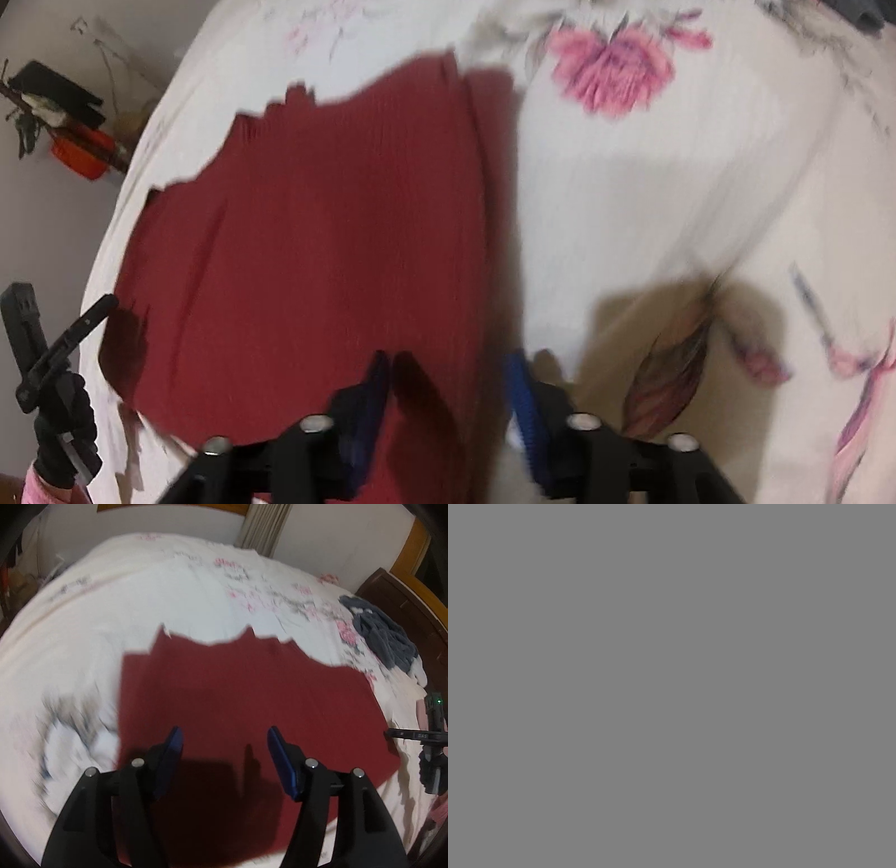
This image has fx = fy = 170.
Input: How much distance lies between the surface at (286, 602) and the flowered white bedsheet at (140, 596), point to point? Reply in plain English.
Output: Between the surface at (286, 602) and the flowered white bedsheet at (140, 596), the distance is 0.455 m.
Input: is the dark red ribbed garment at (238, 695) closer than 0.5 m to the camera
Output: yep
Input: The surface at (169, 664) is how far from the camera? Reply in plain English.
Output: The estimated depth of the surface at (169, 664) from the camera is 0.217 m.
Input: How much distance separates the camera from the flowered white bedsheet at (140, 596)? Reply in plain English.
Output: In this image, the depth of the flowered white bedsheet at (140, 596) is roughly 0.315 m.
Input: Depth difference? the surface at (286, 602) vs. the surface at (359, 737). Reply in plain English.
Output: The extra depth of the surface at (286, 602) over the surface at (359, 737) is 0.270 m.
